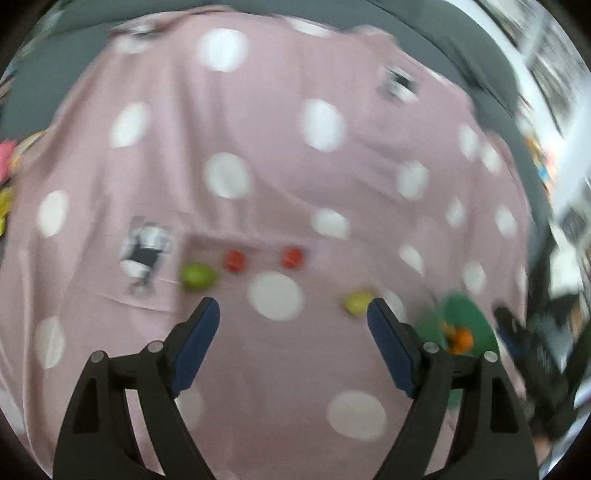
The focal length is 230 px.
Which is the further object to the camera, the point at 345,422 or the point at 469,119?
the point at 469,119

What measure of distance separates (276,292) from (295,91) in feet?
0.934

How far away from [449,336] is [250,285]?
370 millimetres

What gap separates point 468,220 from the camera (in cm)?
45.6

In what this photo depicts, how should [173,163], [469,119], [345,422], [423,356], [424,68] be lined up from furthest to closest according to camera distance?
[469,119] → [424,68] → [173,163] → [345,422] → [423,356]

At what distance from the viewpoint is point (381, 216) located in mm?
423

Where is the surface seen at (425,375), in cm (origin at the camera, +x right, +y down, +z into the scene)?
(4.4, 4.5, 5.7)

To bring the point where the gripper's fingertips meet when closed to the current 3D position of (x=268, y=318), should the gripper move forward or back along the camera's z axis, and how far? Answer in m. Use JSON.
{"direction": "forward", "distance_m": 0.135}

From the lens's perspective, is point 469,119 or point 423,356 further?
point 469,119

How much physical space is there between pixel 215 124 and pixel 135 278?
23.6 centimetres

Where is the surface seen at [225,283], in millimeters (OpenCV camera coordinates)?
(-90, 53, 277)

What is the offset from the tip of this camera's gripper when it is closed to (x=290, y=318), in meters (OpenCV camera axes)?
(-0.007, 0.062, 0.144)

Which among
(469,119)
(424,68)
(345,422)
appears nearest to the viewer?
(345,422)

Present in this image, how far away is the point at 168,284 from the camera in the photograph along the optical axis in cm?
21.7

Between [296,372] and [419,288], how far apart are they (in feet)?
0.951

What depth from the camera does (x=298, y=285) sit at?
0.315 m

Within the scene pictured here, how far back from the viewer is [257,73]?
10.04 inches

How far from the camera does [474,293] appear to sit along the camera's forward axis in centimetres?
42.1

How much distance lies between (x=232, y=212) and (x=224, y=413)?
24.8 centimetres

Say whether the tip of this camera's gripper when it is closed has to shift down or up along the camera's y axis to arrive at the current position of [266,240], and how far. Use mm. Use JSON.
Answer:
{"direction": "up", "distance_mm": 37}

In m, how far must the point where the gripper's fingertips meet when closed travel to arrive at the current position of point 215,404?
0.153

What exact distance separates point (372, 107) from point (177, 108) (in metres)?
0.287

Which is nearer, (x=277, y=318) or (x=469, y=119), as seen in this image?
(x=277, y=318)

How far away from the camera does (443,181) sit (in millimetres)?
389

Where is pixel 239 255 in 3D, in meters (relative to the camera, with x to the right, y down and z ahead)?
(-0.073, 0.018, 0.290)

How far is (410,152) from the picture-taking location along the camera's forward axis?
340mm

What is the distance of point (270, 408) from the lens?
0.187m
